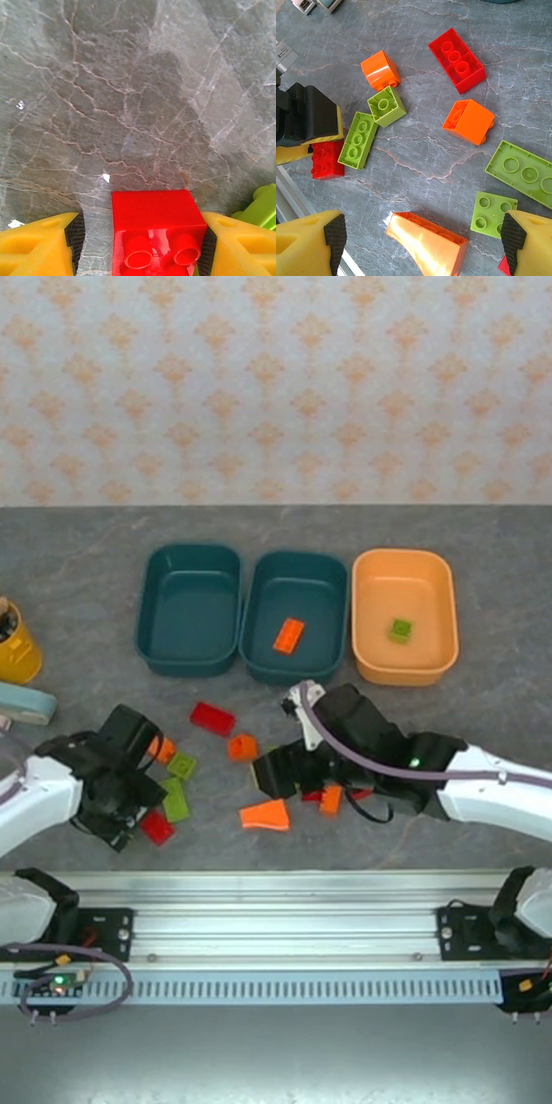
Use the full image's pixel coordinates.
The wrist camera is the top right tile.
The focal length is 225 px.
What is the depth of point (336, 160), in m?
0.26
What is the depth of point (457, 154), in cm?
21.9
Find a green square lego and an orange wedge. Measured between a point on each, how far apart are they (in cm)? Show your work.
Green square lego: pixel (493, 214), depth ≈ 17.3 cm
Orange wedge: pixel (429, 241), depth ≈ 17.6 cm
Difference in the image plane ≈ 5.4 cm
Depth difference = 17.6 - 17.3 = 0.3 cm
Distance = √(difference in the image plane² + depth difference²) = √(5.4² + 0.3²) = 5.4 cm
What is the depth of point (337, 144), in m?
0.27
